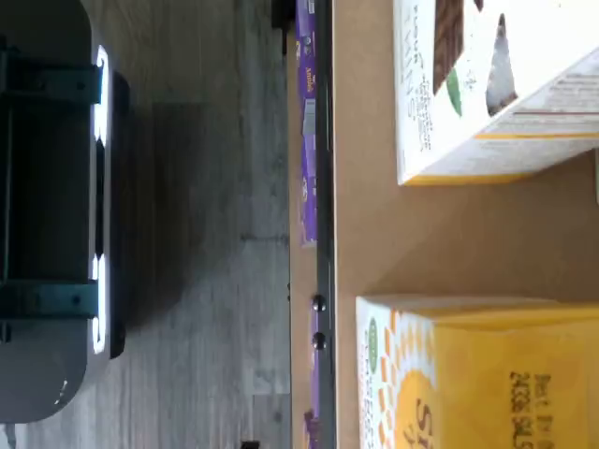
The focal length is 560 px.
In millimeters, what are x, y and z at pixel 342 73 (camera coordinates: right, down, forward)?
(16, -75, 265)

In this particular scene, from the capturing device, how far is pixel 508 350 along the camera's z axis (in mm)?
121

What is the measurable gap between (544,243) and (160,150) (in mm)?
817

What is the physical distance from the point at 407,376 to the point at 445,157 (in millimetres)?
85

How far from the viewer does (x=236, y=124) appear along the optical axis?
38.96 inches

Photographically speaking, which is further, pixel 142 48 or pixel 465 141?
pixel 142 48

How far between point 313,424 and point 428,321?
0.760 metres

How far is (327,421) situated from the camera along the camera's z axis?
11.23 inches

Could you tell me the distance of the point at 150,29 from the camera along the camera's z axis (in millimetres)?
993

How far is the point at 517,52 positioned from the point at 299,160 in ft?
2.604

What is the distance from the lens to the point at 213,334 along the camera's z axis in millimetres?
960

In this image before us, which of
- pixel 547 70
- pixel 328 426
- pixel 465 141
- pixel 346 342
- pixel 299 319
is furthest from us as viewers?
pixel 299 319

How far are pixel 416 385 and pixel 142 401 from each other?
0.894 meters

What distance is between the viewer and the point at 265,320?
3.173 feet

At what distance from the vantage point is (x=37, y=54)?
2.103ft

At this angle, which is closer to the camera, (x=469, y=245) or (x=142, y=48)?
(x=469, y=245)

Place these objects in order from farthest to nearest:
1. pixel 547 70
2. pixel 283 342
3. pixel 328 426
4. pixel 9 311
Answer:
1. pixel 283 342
2. pixel 9 311
3. pixel 328 426
4. pixel 547 70

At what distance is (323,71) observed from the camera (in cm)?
29.3

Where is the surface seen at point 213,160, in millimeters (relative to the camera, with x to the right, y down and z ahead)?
(-163, -129, 982)

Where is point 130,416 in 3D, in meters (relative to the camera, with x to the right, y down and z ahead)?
(-0.294, 0.302, 0.942)

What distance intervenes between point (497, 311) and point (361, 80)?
6.36 inches

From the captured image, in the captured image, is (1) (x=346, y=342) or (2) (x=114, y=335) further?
(2) (x=114, y=335)

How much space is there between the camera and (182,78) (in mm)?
990
